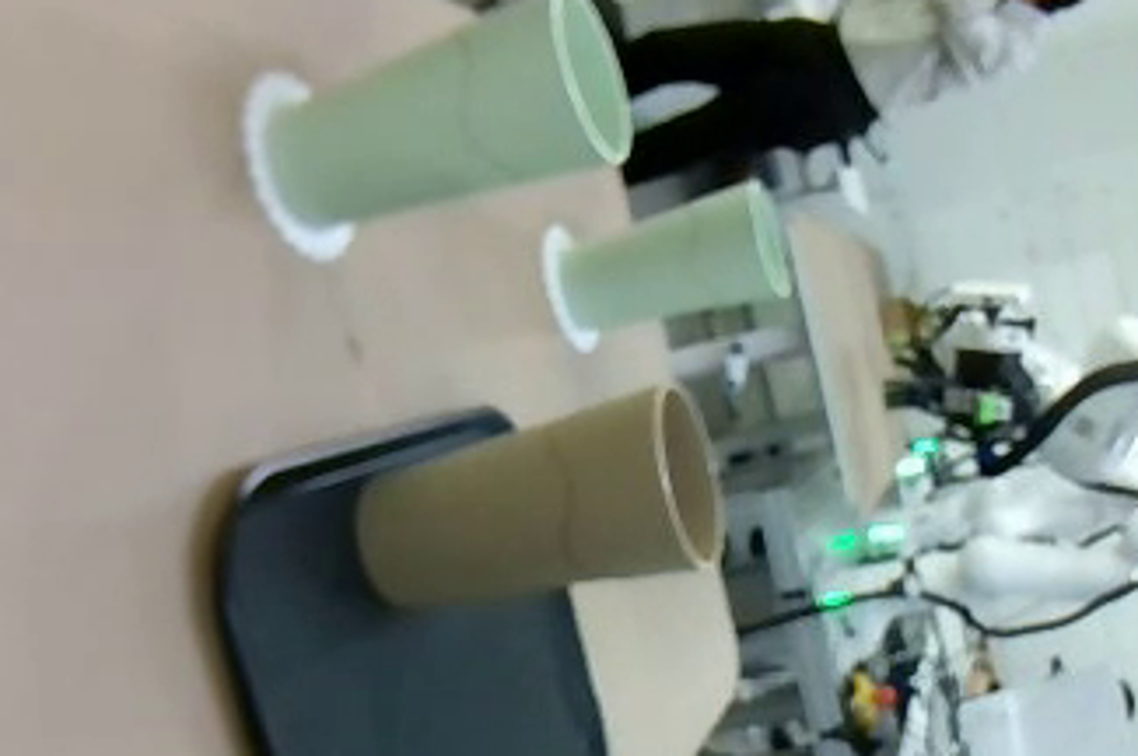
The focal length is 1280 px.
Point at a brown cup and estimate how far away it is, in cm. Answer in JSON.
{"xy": [537, 512], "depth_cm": 55.7}
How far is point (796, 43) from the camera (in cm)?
292.5
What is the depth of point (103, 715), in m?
0.410
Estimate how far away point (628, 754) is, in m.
0.886
